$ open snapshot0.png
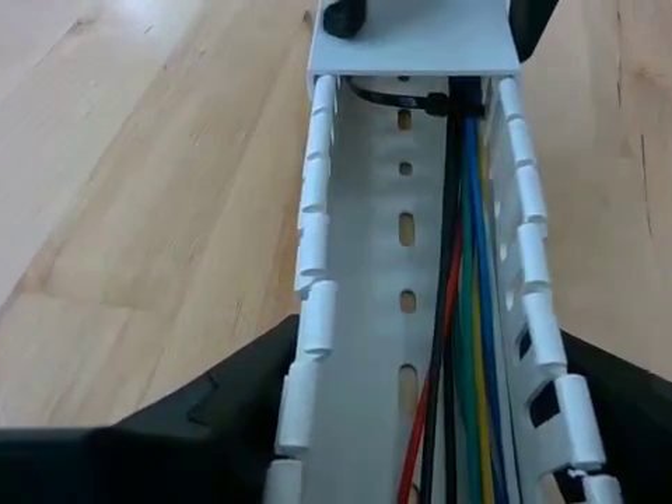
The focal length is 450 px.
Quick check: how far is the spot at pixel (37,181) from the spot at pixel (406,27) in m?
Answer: 0.13 m
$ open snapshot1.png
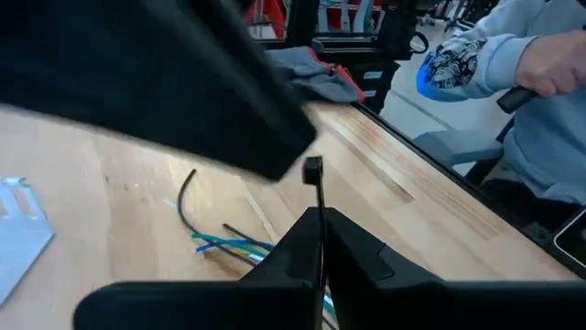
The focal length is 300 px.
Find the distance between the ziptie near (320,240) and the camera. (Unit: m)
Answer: 0.08 m
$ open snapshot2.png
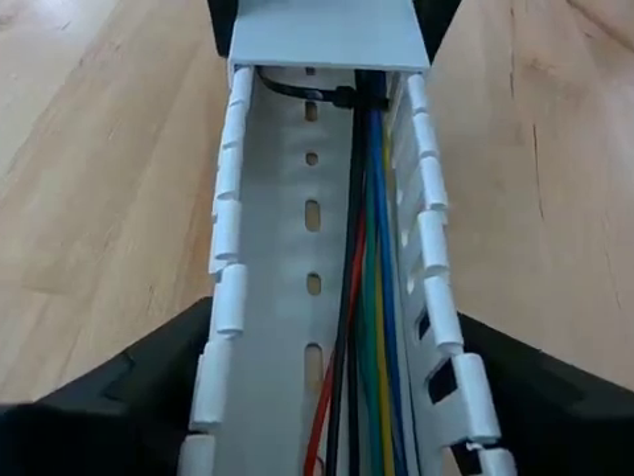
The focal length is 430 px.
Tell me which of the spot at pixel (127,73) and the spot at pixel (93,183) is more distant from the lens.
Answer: The spot at pixel (127,73)
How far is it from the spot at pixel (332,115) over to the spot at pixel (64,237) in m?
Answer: 0.11 m
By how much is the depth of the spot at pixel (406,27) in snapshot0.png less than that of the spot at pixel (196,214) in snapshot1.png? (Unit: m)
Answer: 0.09 m
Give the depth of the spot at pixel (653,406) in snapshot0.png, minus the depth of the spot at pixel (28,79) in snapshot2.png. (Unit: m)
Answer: -0.11 m
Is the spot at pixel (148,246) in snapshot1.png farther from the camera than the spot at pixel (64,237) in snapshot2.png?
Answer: Yes
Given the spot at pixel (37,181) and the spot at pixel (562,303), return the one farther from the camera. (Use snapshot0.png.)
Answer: The spot at pixel (37,181)
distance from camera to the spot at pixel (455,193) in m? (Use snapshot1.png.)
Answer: 0.28 m
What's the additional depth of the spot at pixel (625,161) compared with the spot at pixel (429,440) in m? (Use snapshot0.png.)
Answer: 0.07 m
